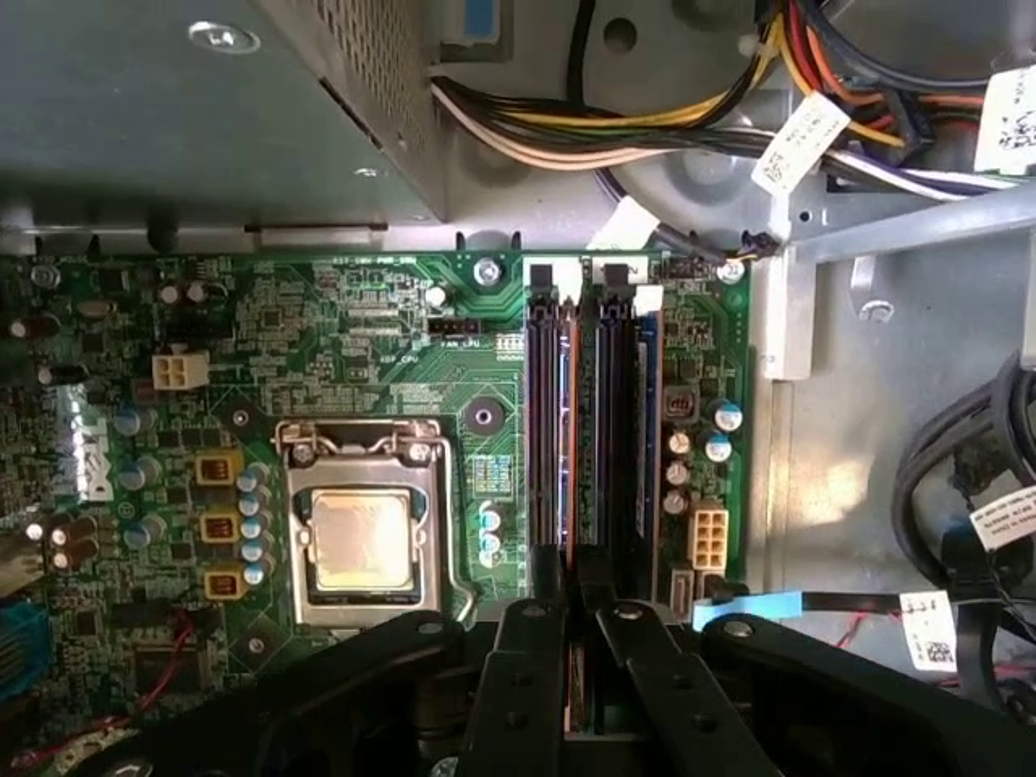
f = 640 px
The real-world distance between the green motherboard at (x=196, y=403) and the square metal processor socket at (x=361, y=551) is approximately 68 millimeters.
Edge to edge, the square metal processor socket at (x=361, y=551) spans 30 millimeters.
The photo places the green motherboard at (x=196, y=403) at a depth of 195 millimeters.
